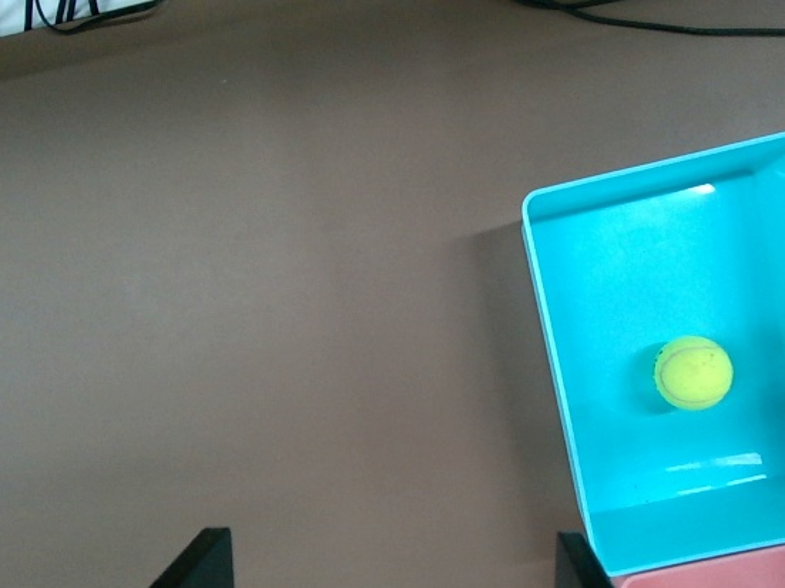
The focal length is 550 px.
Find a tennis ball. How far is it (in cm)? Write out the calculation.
Location: (693, 369)
Endpoints: (693, 336), (693, 409)
Apparent span = 409 - 336 = 73 px
True span ≈ 6.4 cm
Depth = focal length · true span / apparent span = 550 · 6.4 / 73 = 48.2 cm
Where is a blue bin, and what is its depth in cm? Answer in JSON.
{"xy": [724, 242], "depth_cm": 51.7}
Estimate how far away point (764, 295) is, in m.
0.519
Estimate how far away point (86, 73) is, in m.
0.531
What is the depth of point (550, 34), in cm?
50.8
